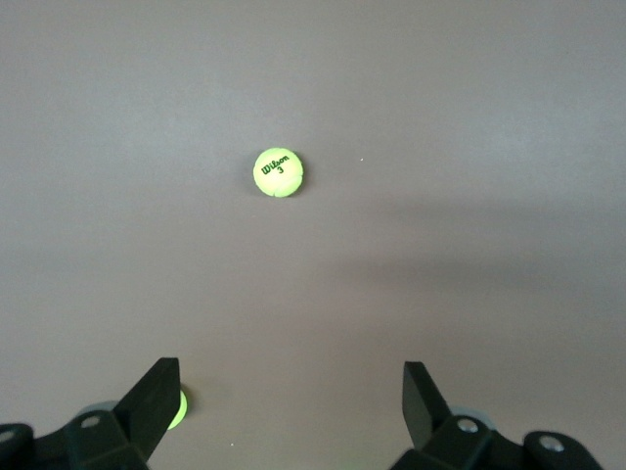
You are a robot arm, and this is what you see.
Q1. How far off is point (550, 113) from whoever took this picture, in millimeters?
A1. 547 mm

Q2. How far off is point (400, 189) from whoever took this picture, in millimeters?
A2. 571 mm

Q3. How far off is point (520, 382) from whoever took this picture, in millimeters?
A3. 627 mm

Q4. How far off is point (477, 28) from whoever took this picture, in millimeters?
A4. 527 mm

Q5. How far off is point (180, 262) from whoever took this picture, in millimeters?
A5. 598 mm

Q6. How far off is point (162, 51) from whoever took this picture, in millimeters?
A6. 539 mm

